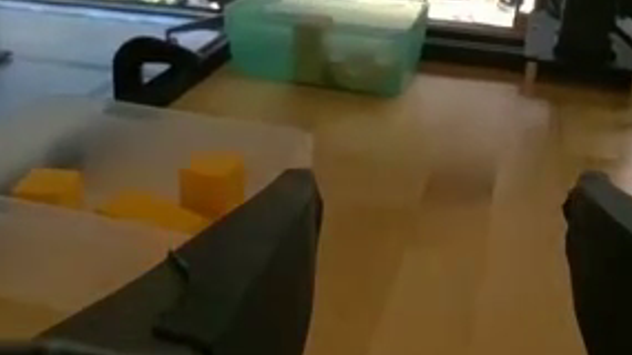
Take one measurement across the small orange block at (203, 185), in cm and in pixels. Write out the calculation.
Physical size ≈ 4.0 cm
Edge pixels: (178, 185), (245, 185)
Size in the image = 245 − 178 = 67 px
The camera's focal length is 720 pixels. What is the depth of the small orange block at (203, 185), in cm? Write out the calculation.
Depth = focal length × physical size / size in the image = 720 × 4.0 / 67 = 43.0 cm
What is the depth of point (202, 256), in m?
0.075
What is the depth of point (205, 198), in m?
0.429
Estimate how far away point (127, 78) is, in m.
0.690
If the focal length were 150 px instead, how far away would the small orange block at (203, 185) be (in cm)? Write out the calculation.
Depth = focal length × physical size / size in the image = 150 × 4.0 / 67 = 9.0 cm
